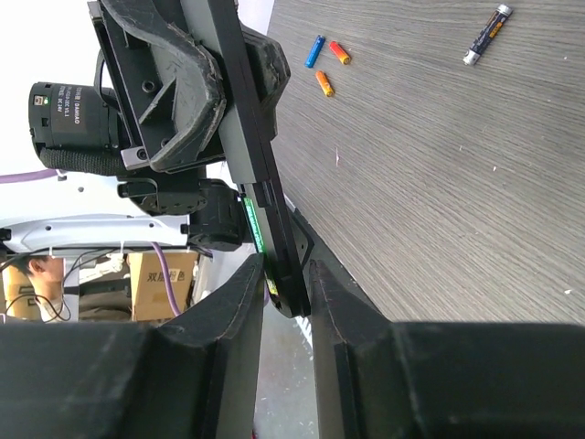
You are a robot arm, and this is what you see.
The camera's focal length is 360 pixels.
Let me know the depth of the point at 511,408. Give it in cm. Somewhere near 2.9 cm.
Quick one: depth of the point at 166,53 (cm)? It's roughly 15.0 cm from the lens.
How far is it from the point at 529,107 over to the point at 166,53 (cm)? They're about 23.2 cm apart.
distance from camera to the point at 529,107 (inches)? 9.5 in, roughly.
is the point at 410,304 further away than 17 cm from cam yes
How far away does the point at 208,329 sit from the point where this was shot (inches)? Roughly 2.8 in.
